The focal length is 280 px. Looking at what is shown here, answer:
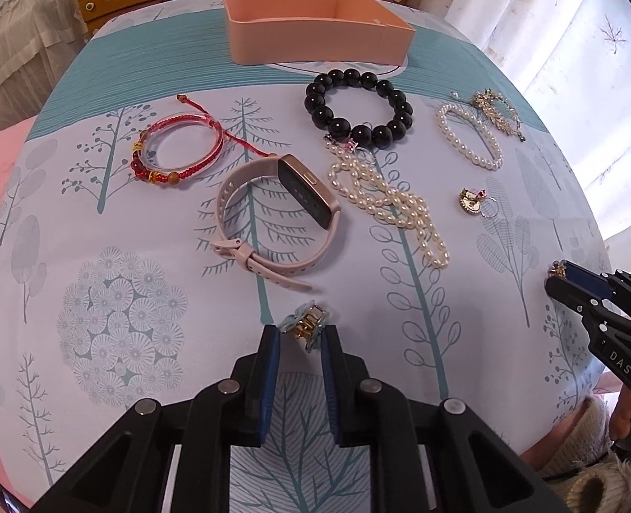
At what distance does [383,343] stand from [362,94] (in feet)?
0.63

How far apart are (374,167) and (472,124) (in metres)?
0.14

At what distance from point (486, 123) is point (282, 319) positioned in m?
0.28

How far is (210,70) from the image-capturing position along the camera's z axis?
0.633 ft

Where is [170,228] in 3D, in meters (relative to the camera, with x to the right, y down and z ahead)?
(-0.080, -0.016, 0.138)

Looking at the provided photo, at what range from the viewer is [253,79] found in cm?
19.2

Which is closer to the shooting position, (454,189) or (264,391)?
(264,391)

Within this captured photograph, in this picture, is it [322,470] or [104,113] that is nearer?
[322,470]

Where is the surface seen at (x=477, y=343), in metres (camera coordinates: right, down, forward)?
(0.099, 0.052, 0.143)

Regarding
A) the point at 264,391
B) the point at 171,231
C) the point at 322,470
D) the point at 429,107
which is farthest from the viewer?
the point at 429,107

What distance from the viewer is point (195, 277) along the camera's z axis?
0.13 metres

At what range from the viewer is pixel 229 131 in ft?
0.55

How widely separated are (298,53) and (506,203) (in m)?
0.22

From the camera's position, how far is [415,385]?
0.13m

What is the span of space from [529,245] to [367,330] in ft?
0.53

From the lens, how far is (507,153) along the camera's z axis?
216 mm

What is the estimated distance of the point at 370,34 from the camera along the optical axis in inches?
7.62

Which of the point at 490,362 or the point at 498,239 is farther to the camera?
the point at 498,239

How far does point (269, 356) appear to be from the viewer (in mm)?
91

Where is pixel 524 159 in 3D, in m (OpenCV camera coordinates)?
(0.224, -0.103, 0.221)

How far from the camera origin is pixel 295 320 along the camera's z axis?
127 mm

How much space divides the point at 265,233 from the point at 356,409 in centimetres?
10.1

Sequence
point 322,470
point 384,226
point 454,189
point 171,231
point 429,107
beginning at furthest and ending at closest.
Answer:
1. point 429,107
2. point 454,189
3. point 384,226
4. point 171,231
5. point 322,470
